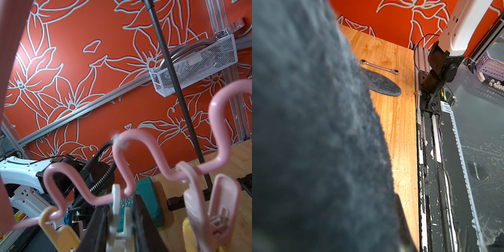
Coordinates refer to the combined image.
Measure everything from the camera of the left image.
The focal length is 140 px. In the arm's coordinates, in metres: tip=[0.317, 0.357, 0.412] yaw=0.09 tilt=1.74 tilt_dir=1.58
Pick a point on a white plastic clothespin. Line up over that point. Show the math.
White plastic clothespin: at (116, 209)
Where the gripper would land: (121, 203)
Error right in the image ≈ -0.002 m
Error up in the image ≈ -0.007 m
Image right, in the arm's axes = (cos(yaw), sin(yaw)) = (cos(0.09), sin(0.09)) = (0.996, 0.090)
Image up, in the arm's axes = (-sin(yaw), cos(yaw)) = (-0.090, 0.996)
Move = error right × image right + error up × image up = -0.002 × (0.996, 0.090) + (-0.007) × (-0.090, 0.996) = (-0.001, -0.007) m
Goal = tip + move = (0.317, 0.357) + (-0.001, -0.007) = (0.316, 0.350) m
Distance to move = √((-0.001)² + (-0.007)²) = 0.007 m
Lined up before moving (within 0.02 m)? 0.007 < 0.02, so yes
